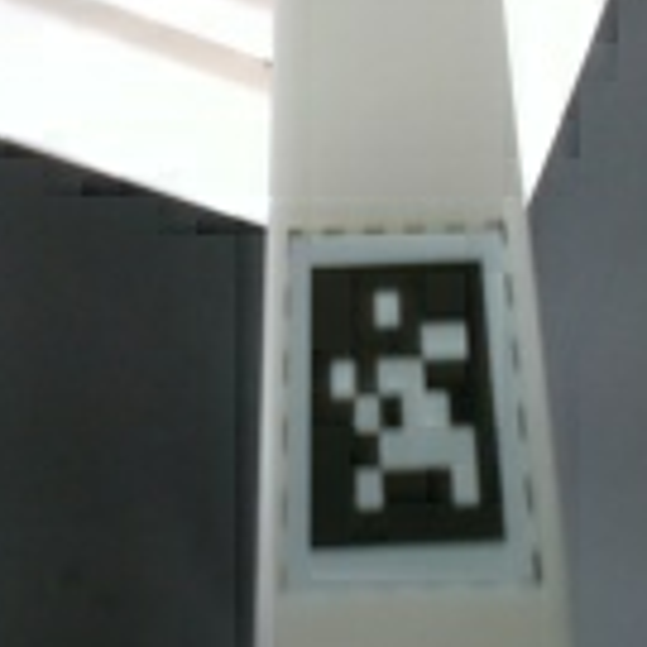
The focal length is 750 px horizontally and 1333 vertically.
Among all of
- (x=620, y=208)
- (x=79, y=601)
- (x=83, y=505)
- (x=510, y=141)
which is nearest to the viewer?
(x=510, y=141)

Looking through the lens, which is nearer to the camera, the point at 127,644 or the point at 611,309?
the point at 611,309

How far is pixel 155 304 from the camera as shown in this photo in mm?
222

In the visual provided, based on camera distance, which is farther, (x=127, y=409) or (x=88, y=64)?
(x=127, y=409)

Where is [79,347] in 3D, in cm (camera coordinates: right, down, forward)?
(-7.3, 0.4, 23.0)

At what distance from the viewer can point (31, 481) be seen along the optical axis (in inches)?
10.26

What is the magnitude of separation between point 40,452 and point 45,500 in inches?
0.65

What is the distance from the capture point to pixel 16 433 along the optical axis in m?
0.249

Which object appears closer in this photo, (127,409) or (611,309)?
(611,309)

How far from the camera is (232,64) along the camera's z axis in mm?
144

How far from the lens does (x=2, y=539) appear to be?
0.908 feet

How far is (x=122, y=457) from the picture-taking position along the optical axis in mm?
254

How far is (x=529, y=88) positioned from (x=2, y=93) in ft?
0.338

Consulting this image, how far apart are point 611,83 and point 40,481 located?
194 mm

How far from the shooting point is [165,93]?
148 millimetres

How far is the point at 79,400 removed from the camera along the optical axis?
242 millimetres

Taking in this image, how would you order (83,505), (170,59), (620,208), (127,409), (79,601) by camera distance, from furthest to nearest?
(79,601) → (83,505) → (127,409) → (620,208) → (170,59)

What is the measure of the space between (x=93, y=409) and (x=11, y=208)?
0.166 feet

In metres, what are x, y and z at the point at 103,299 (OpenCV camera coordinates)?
(-0.063, -0.004, 0.221)

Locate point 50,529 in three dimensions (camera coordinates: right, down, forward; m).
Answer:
(-0.097, 0.041, 0.274)

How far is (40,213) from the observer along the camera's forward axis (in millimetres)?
206

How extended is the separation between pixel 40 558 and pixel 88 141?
156 millimetres

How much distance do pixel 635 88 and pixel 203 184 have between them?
4.21 inches
